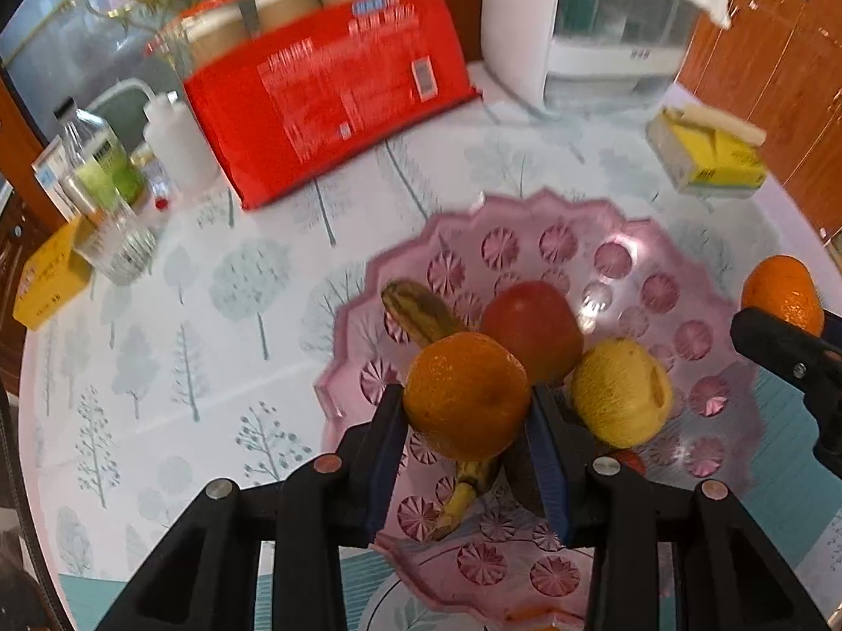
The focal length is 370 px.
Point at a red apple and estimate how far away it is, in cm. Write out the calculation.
Pixel: (533, 331)
Edge pixels: (501, 291), (573, 367)
Size in the image = √((573 - 501)² + (367 - 291)²) = 105 px
Physical size ≈ 6.4 cm
Distance = focal length · physical size / size in the image = 370 · 6.4 / 105 = 22.6 cm
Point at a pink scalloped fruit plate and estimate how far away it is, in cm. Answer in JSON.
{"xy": [584, 231], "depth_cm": 25.6}
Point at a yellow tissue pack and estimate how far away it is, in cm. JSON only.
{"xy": [711, 153], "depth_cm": 31.4}
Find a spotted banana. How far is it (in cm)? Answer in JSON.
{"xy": [424, 313], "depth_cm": 20.7}
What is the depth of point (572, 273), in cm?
26.6
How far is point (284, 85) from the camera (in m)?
0.26
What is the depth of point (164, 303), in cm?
28.2
